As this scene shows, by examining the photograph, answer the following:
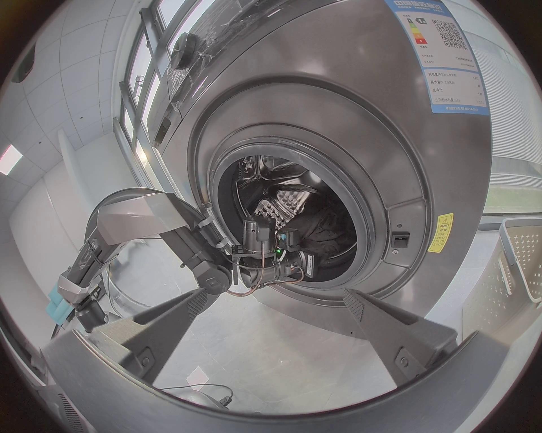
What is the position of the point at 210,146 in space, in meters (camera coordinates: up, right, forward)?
(0.118, -0.103, 0.222)

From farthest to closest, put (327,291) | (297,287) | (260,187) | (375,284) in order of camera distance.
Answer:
(260,187) → (297,287) → (327,291) → (375,284)

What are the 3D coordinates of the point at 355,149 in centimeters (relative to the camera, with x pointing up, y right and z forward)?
(6.4, 8.1, 12.1)

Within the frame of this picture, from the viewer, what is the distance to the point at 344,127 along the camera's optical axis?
4.47 inches

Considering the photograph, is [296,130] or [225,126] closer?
[296,130]

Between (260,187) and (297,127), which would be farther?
(260,187)

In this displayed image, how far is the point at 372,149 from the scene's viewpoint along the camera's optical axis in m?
0.111

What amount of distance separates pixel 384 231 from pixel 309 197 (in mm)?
367

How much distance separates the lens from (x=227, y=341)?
1.678 feet

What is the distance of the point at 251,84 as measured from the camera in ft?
0.410

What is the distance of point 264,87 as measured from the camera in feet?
0.400

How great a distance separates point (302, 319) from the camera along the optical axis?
18.87 inches

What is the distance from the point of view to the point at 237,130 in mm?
179

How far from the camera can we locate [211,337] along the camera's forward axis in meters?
0.543

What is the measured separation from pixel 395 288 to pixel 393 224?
127 mm

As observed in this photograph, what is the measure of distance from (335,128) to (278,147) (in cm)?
6.7

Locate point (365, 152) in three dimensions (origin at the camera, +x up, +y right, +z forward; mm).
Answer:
(60, 89, 117)

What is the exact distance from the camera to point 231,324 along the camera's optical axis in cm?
58.2

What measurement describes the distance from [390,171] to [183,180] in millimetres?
402

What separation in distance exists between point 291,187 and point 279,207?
0.114 metres

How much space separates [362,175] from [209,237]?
0.352 meters

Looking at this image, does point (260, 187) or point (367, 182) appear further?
point (260, 187)

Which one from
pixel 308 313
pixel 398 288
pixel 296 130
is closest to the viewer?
pixel 296 130
